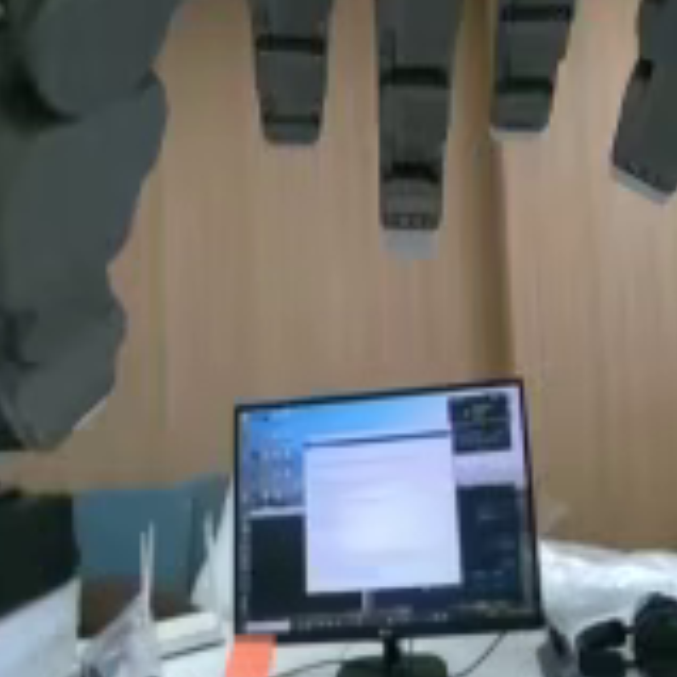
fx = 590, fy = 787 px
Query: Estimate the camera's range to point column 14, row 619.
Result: That's 1.11 meters.
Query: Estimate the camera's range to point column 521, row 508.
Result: That's 0.99 meters.
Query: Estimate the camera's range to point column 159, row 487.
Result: That's 2.56 meters.
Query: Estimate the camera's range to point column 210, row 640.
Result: That's 1.31 meters.
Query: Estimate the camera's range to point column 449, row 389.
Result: That's 1.05 meters.
